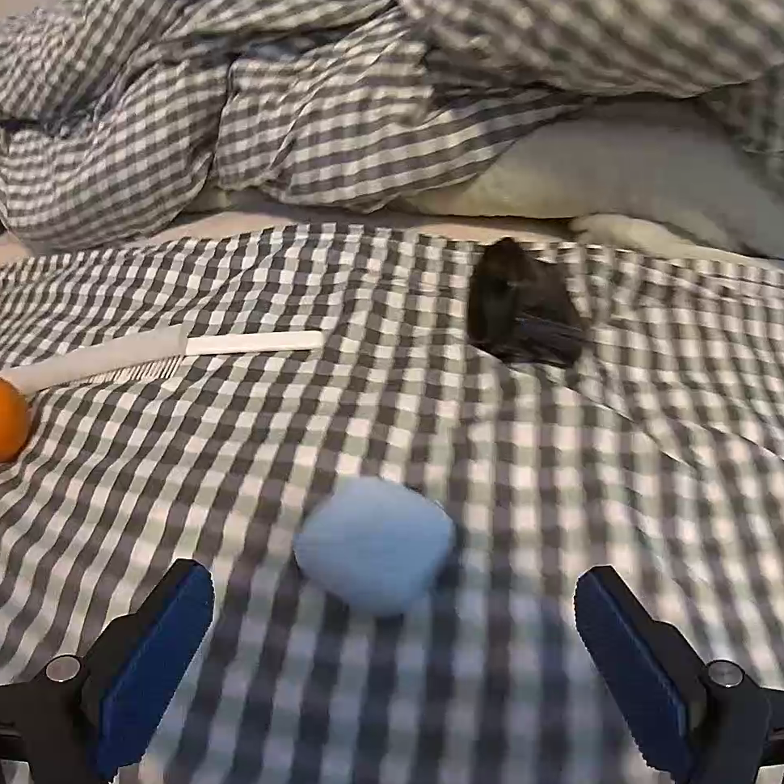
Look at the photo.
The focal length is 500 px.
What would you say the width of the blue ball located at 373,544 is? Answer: I'd put it at 4.9 cm.
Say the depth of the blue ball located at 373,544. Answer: 16.4 cm.
